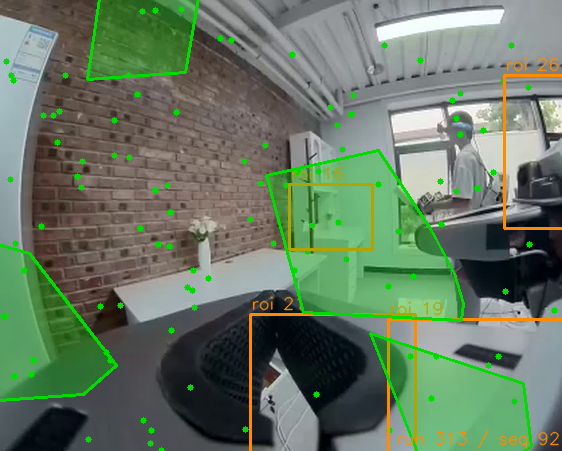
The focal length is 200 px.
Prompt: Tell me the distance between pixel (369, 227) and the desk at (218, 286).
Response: I get 283 cm.

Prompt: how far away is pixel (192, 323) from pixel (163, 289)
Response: Close to 105 cm.

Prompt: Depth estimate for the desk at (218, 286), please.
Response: It's 101 cm away.

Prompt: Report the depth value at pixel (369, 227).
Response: The depth is 321 cm.

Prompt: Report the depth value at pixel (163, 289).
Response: 93 cm, roughly.

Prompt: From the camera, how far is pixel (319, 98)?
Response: It's 248 cm away.

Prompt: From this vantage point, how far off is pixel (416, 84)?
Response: Estimated at 247 cm.

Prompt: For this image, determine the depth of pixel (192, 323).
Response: I'd estimate 8 cm.

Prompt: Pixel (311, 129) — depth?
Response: Roughly 299 cm.

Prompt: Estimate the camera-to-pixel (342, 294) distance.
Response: The camera is 205 cm from pixel (342, 294).

